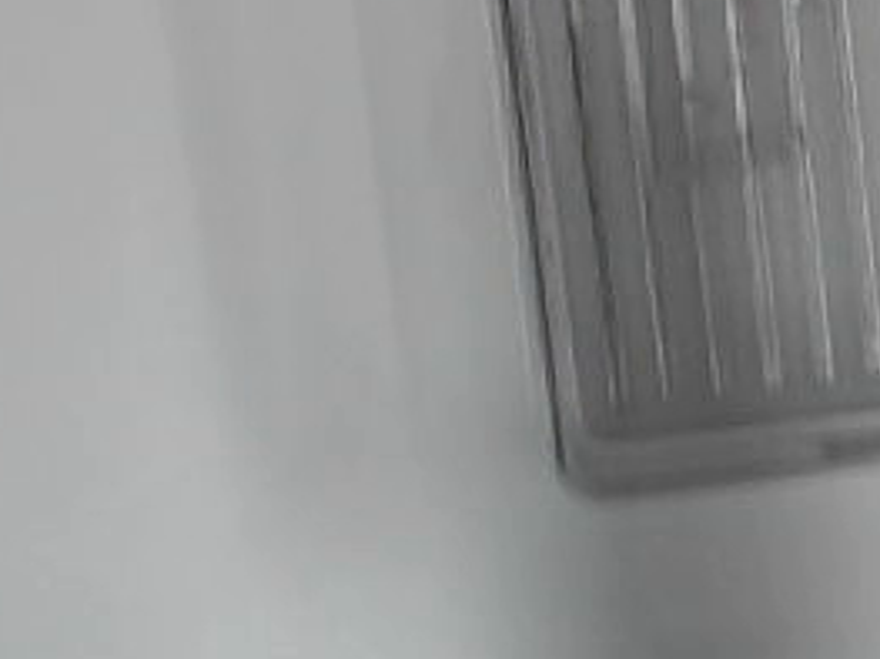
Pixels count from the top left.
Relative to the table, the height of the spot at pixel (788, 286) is 0.00 m.
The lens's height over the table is 0.34 m.
